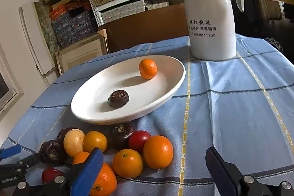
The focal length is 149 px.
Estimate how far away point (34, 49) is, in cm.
102.1
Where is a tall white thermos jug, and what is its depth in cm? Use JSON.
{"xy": [211, 13], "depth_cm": 28.8}
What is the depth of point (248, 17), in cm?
159.6
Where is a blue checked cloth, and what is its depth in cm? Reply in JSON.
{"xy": [238, 113], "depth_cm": 20.7}
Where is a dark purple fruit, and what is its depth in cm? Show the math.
Location: (118, 98)
Opposite edges: (109, 105), (127, 92)
Size in the image = sqrt((127 - 109)^2 + (105 - 92)^2) = 22 px
Physical size ≈ 4.3 cm
Depth = focal length * physical size / size in the image = 149 * 4.3 / 22 = 29.1 cm
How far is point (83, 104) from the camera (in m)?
0.307
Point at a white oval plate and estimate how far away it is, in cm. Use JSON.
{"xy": [96, 94], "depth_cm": 35.0}
